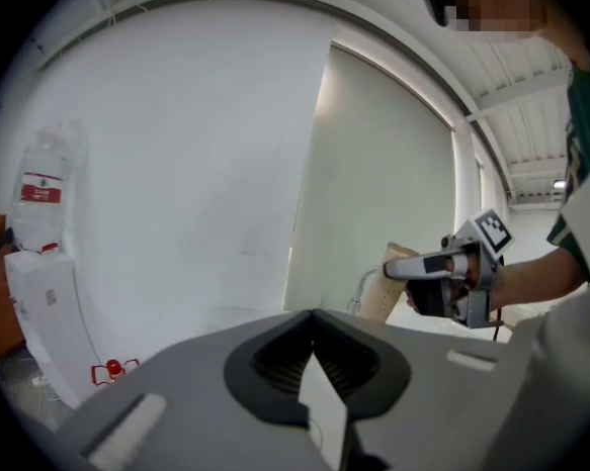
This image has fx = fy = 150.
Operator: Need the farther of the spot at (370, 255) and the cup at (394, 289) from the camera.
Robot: Checking the spot at (370, 255) against the cup at (394, 289), the farther from the camera turns out to be the spot at (370, 255).
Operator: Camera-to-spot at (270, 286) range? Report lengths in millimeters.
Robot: Measured from the camera, the spot at (270, 286) is 491 millimetres away.
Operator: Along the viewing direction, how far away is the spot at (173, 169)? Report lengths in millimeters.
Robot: The distance from the camera to the spot at (173, 169) is 408 millimetres.
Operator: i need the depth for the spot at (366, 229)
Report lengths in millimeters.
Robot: The camera sees the spot at (366, 229) at a depth of 742 millimetres.
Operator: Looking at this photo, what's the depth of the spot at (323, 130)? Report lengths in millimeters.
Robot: The spot at (323, 130) sits 668 millimetres from the camera.
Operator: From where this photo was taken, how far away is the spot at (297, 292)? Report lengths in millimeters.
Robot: The camera sees the spot at (297, 292) at a depth of 666 millimetres.
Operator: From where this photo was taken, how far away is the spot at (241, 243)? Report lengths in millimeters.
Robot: The spot at (241, 243) lies at roughly 465 millimetres from the camera.
